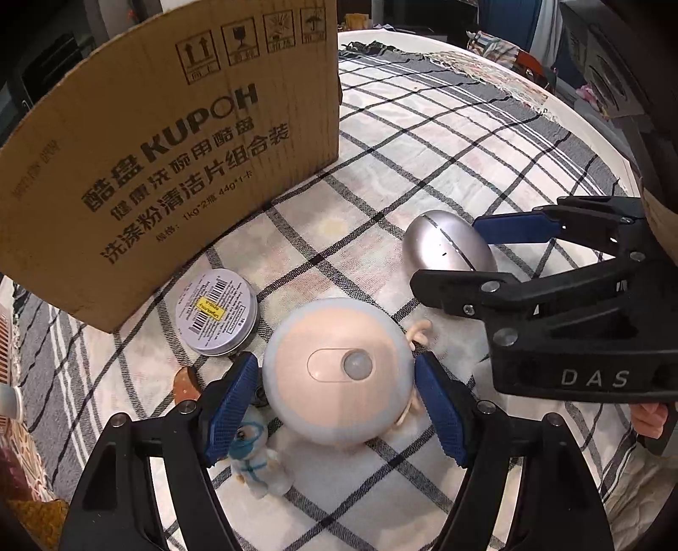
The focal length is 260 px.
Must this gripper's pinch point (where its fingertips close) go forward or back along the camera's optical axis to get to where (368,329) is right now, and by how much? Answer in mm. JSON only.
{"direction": "back", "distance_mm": 21}

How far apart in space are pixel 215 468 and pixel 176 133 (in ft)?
0.574

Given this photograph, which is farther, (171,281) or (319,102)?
(171,281)

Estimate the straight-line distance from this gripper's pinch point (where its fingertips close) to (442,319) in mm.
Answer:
65

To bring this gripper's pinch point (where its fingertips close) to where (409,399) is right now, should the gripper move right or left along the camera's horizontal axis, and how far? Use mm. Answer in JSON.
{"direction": "right", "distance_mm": 34}

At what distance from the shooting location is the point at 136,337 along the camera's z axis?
0.141 meters

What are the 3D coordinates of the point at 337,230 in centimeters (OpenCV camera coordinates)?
(0.1, -3.8, 16.9)

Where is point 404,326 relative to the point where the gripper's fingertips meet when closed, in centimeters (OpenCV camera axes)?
(3.8, -1.4, 1.0)

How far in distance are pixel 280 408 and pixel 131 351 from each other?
0.124 m

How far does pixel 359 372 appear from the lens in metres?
0.101

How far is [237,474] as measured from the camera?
99mm

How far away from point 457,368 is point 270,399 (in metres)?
0.099

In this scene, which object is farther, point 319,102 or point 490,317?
point 319,102

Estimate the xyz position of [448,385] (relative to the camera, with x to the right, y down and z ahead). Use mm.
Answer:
(42, 36, 85)

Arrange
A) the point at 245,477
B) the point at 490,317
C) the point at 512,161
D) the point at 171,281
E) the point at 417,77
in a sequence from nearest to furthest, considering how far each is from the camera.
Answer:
the point at 490,317
the point at 245,477
the point at 171,281
the point at 512,161
the point at 417,77

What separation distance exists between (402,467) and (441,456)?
0.87 inches

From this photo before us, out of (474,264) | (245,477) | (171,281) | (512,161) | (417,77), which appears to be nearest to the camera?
(245,477)

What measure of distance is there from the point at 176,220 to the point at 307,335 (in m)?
0.102

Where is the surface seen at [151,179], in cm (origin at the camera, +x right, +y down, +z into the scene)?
(-9.2, -5.4, 9.7)

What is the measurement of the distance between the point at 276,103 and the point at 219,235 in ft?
0.318

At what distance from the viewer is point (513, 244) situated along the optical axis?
162 millimetres

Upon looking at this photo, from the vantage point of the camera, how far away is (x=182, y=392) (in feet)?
0.387

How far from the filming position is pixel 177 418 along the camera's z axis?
2.55 inches

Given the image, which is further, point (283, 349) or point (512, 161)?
point (512, 161)

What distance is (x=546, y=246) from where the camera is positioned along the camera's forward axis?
0.161m

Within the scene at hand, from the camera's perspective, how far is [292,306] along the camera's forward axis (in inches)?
5.83

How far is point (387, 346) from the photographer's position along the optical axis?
4.24 inches
